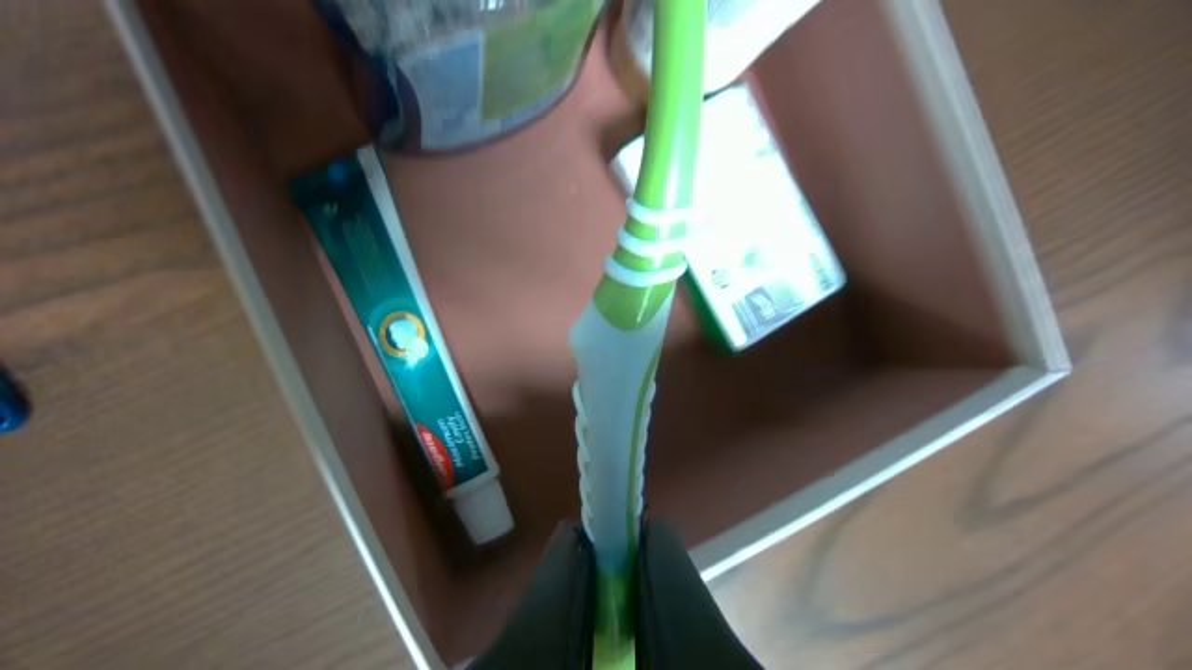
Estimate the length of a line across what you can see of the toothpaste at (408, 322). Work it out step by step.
Actual size ≈ 14.5 cm
Edges: (329, 165), (511, 528)
Size in the image = √((511 - 329)² + (528 - 165)²) = 406 px
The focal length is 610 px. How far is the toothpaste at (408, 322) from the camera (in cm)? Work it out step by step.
Depth = focal length × actual size / size in the image = 610 × 14.5 / 406 = 21.8 cm
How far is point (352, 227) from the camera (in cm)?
21.3
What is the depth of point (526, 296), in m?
0.232
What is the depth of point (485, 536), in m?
0.215
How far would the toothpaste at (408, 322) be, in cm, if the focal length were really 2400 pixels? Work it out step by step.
Depth = focal length × actual size / size in the image = 2400 × 14.5 / 406 = 85.7 cm
